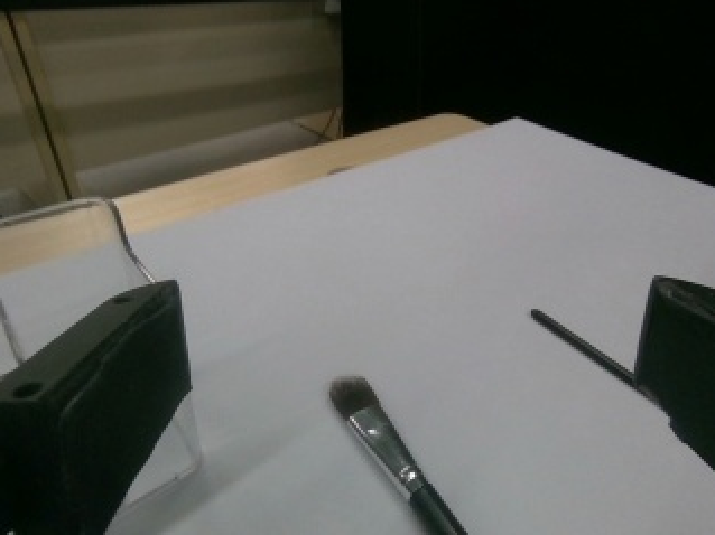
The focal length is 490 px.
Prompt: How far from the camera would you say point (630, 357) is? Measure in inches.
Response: 10.6 in

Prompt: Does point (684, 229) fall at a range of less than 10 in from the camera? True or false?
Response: false

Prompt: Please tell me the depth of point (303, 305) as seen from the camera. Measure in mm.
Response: 291 mm

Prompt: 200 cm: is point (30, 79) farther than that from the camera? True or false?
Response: false

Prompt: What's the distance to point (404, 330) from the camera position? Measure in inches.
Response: 10.9 in

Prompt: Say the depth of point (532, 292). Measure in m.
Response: 0.313 m

